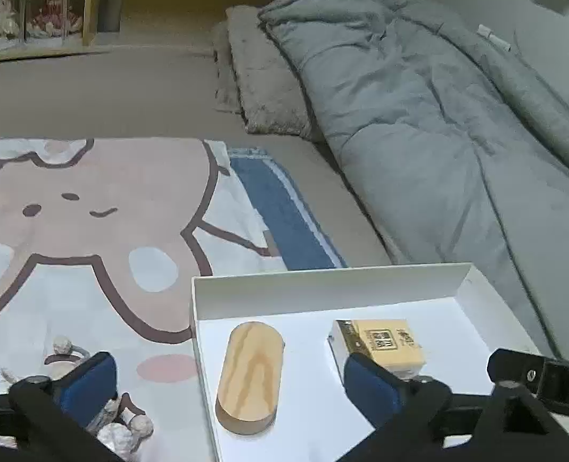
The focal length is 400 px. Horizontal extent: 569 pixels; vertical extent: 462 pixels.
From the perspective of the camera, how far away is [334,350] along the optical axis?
33.0 cm

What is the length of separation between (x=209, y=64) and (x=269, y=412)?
0.91 meters

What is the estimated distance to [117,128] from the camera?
61.3 centimetres

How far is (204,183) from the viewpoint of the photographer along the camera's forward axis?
1.587 ft

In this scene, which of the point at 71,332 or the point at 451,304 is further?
the point at 451,304

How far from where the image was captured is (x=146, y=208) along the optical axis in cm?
43.3

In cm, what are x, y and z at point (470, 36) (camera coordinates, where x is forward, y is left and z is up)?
(71.2, -40.8, 41.7)

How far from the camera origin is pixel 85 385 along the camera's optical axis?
0.10m

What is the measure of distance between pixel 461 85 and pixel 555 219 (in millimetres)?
350

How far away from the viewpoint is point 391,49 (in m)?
0.71

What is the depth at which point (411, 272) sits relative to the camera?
39.2 cm

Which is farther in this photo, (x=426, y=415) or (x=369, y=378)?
(x=369, y=378)

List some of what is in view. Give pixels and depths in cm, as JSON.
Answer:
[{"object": "wooden block", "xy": [250, 378], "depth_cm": 27.3}, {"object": "bunny blanket", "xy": [18, 218], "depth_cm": 36.9}, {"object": "white tray", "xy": [327, 290], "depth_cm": 36.3}]

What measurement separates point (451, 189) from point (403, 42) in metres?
0.43

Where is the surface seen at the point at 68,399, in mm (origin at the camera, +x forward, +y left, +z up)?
(90, 58, -46)

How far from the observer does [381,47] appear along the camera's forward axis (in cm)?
71.2

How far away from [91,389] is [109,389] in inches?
0.47

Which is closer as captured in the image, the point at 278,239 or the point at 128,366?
the point at 128,366
